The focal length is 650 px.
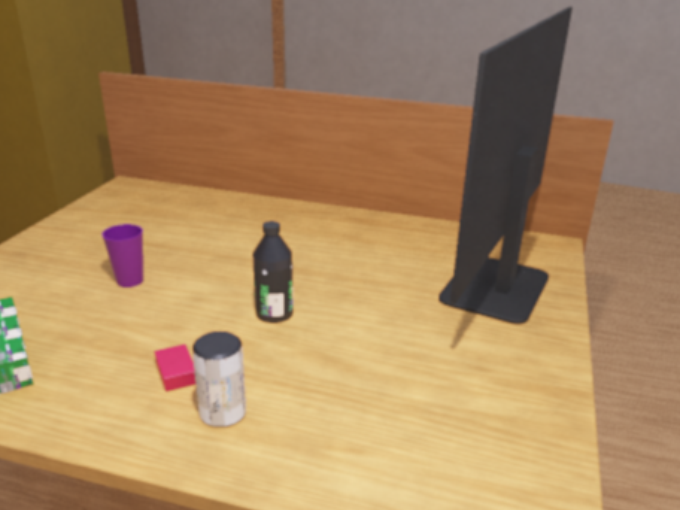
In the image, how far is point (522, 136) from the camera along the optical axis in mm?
1125

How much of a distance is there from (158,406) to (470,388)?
1.523ft

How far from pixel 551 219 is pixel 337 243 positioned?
0.49 m

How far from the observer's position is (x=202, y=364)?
2.782ft

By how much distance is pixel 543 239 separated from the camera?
145.8 centimetres

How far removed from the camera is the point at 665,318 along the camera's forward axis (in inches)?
94.33

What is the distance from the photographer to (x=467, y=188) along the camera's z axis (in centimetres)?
88.3

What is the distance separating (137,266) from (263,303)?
0.27 m

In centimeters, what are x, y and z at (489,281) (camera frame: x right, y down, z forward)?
(29.3, 5.1, 126.1)

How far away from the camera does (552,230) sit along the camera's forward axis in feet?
4.84

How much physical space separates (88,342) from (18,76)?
110.4 cm

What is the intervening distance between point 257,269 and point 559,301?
571 millimetres

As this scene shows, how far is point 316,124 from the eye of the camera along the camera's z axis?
60.19 inches

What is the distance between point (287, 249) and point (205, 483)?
1.381 feet

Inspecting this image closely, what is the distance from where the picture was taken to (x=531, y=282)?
125.9 cm

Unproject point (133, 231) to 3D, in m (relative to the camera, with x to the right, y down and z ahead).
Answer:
(-0.393, -0.044, 1.240)

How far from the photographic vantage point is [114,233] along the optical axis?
1231mm

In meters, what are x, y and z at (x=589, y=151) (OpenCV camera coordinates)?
(0.530, -0.220, 1.378)
